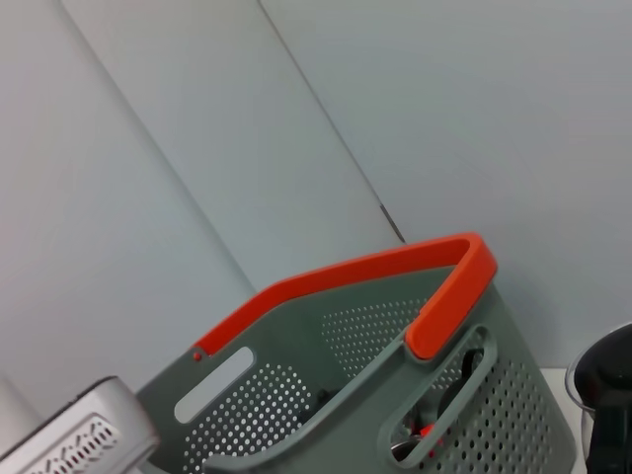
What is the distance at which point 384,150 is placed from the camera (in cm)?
56.5

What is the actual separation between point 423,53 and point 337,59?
0.10 m

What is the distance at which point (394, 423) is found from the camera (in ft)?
1.16

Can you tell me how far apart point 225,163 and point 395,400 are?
49.7 centimetres

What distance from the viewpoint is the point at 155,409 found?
606mm

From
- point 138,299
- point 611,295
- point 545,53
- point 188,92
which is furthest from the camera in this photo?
point 138,299

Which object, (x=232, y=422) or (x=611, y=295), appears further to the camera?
(x=232, y=422)

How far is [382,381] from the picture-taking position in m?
0.35

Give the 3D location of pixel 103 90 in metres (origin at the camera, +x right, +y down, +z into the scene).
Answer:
(-0.310, -0.212, 0.857)

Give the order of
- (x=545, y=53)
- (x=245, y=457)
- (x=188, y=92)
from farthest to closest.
(x=188, y=92) → (x=545, y=53) → (x=245, y=457)

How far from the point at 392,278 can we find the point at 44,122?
0.55 meters

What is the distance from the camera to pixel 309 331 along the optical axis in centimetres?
67.7

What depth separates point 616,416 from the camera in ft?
1.06

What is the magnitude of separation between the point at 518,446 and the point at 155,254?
0.62 metres

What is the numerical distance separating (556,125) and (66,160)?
0.66 meters

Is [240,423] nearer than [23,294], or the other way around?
[240,423]

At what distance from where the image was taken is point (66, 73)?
83.7cm

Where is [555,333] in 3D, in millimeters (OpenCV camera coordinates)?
(213, 86, 551)

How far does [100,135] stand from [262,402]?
0.45 meters

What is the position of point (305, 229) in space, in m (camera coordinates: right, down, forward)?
(-0.020, -0.012, 0.744)

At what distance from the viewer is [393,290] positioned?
561mm

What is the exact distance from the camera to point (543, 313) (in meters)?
0.55

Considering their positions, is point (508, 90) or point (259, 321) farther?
point (259, 321)
